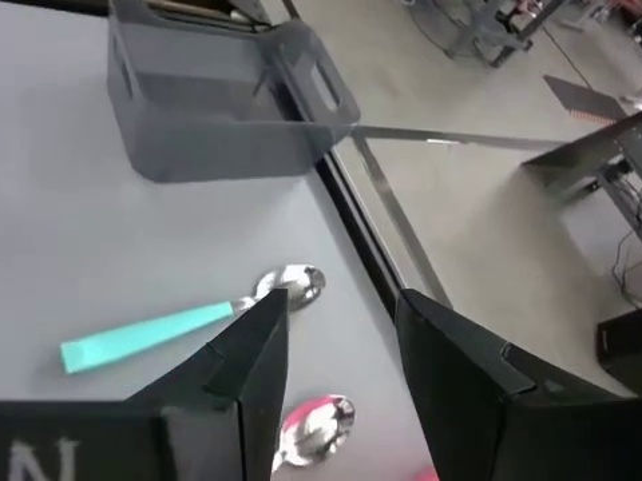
**Can you tell how far the spot at pixel (224, 283) is from the camera?**
33.1cm

**Checking: how far is the spot at pixel (58, 63) from my camera right now?**
35.2cm

**Work out how far the spot at pixel (609, 270) is from the teal-handled spoon at (174, 325).**
289.7cm

**what is distance of the teal-handled spoon at (174, 325) to the camera**
28.7cm

**Estimate the camera's range to the spot at pixel (609, 270).**
256.3cm

**Tell me which of the spot at pixel (234, 38) and the spot at pixel (88, 127) sits nearer to the lens.**
The spot at pixel (88, 127)

